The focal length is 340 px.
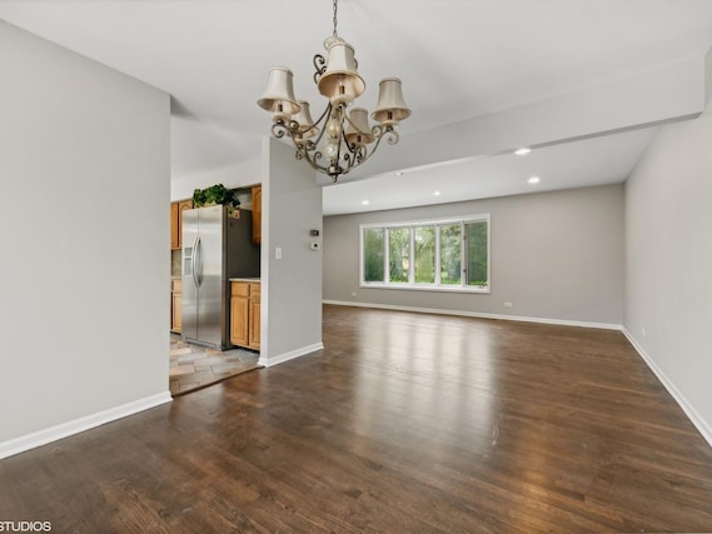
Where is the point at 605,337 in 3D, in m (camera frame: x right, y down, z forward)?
(3.86, 1.09, 5.35)

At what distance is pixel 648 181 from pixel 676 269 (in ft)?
5.17

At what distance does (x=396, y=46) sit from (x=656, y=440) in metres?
3.06

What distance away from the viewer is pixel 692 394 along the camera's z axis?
256 centimetres

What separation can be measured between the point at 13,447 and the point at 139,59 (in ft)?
8.53

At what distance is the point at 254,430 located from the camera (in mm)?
2317

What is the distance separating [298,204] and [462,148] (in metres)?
1.93

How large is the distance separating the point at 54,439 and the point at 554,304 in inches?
281

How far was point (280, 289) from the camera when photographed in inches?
152

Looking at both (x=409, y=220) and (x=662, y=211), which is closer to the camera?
(x=662, y=211)

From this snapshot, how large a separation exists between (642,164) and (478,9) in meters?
3.80

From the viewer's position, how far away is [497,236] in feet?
23.1

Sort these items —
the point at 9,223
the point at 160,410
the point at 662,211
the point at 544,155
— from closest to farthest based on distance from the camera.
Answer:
the point at 9,223, the point at 160,410, the point at 662,211, the point at 544,155

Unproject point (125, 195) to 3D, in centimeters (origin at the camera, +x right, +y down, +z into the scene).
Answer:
(-172, -53, 253)

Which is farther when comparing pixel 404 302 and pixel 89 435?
pixel 404 302

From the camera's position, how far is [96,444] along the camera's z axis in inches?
83.5

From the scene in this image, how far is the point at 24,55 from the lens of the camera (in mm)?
2071

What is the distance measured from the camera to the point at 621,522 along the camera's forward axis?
152cm

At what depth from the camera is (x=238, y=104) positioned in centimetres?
301

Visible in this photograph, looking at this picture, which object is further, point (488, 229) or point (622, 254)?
point (488, 229)

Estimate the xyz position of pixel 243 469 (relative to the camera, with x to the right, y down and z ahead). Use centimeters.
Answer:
(-63, 112, 188)

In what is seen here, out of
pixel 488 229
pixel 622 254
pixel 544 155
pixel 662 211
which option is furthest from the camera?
pixel 488 229

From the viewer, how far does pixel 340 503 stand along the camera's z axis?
5.34ft
